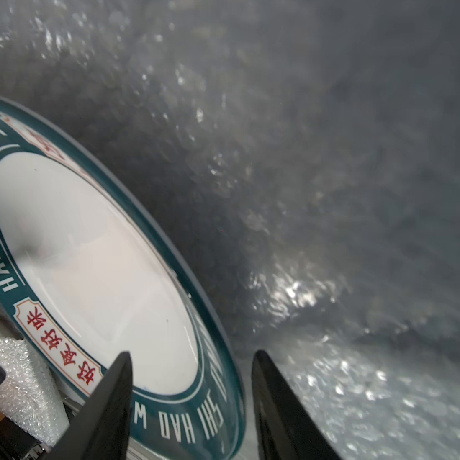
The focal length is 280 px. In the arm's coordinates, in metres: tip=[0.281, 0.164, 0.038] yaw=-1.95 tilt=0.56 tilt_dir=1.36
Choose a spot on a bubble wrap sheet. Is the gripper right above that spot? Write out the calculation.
Bubble wrap sheet: at (344, 121)
Spot straight below the gripper: (237, 299)
Offset right in the image ~ 0.024 m
Offset up in the image ~ 0.075 m
Image right, in the arm's axes = (cos(yaw), sin(yaw)) = (cos(-1.95), sin(-1.95)) = (-0.370, -0.929)
Image up, in the arm's axes = (-sin(yaw), cos(yaw)) = (0.929, -0.370)
Move = offset right * image right + offset up * image up = 0.024 * (-0.370, -0.929) + 0.075 * (0.929, -0.370) = (0.061, -0.050) m
Target = tip + move = (0.281, 0.164) + (0.061, -0.050) = (0.342, 0.114) m
Length of the move = sqrt(0.061**2 + (-0.050)**2) = 0.079 m
Lined up (within 0.02 m)? 0.079 >= 0.02, so no
